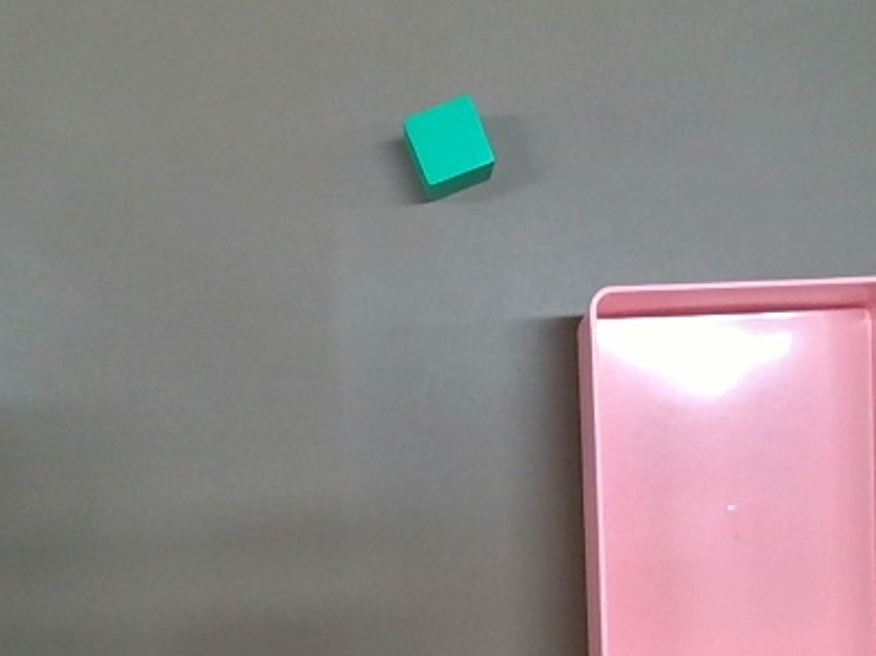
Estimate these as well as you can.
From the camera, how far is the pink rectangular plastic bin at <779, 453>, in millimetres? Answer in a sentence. The distance between the lens and the pink rectangular plastic bin at <779, 453> is 642 mm.
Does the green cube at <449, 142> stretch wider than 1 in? Yes
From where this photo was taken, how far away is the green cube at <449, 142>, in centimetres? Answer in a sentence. The camera is separated from the green cube at <449, 142> by 58.1 cm.
